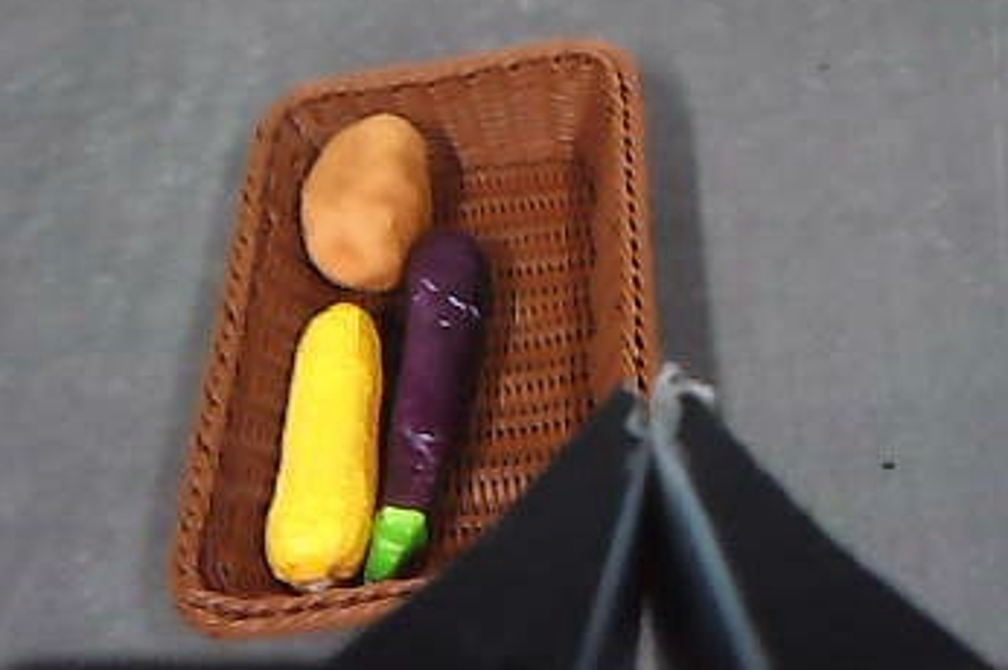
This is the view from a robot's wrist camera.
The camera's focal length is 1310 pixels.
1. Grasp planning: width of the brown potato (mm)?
58
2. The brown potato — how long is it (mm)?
85
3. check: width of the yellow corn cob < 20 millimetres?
No
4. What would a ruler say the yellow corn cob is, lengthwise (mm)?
123
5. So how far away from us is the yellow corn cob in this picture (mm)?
511
